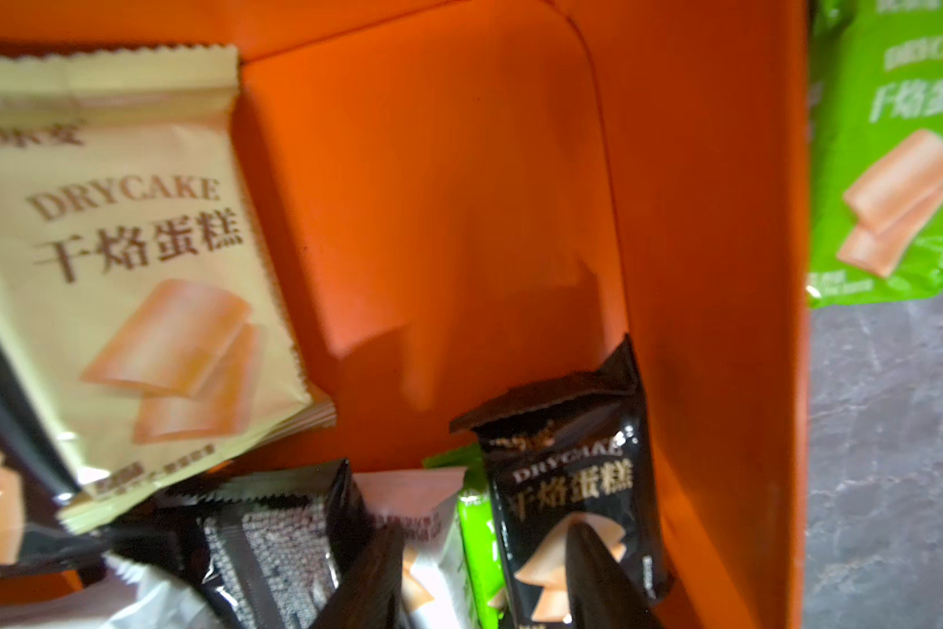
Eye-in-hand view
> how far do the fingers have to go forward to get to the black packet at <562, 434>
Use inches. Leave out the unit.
0.3
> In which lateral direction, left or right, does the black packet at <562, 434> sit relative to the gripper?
right
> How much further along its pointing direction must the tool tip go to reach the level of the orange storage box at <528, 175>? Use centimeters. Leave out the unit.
4.0
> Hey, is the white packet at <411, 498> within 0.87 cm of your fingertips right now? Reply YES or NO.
NO.
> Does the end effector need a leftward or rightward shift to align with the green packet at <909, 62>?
right
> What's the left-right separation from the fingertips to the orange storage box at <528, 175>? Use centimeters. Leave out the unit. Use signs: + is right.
1.2
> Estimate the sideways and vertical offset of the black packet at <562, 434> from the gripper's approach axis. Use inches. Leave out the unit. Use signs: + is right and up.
0.8, 1.1
